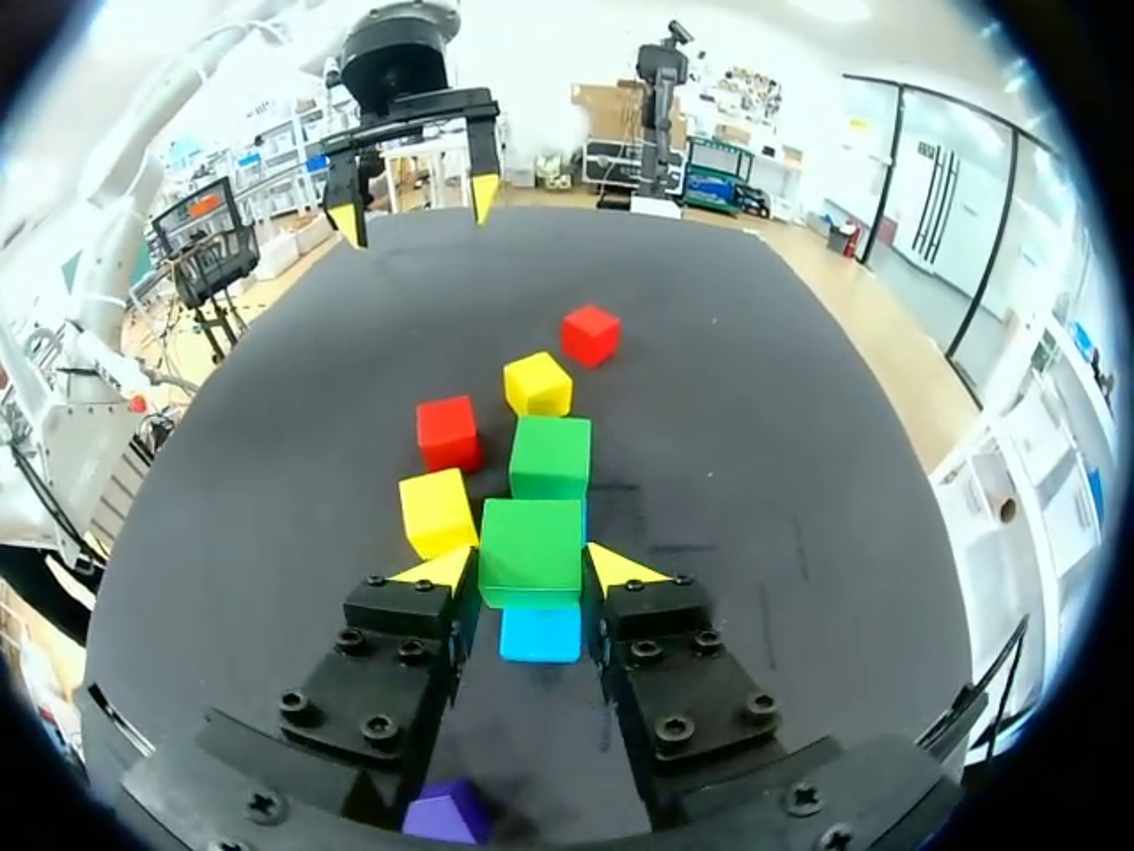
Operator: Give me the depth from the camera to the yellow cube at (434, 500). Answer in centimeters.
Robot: It's 16.0 centimeters away.
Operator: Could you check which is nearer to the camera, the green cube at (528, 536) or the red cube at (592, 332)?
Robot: Going with the green cube.
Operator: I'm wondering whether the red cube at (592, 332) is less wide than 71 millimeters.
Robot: yes
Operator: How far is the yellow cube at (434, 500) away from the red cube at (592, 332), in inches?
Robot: Around 6.0 inches, point to point.
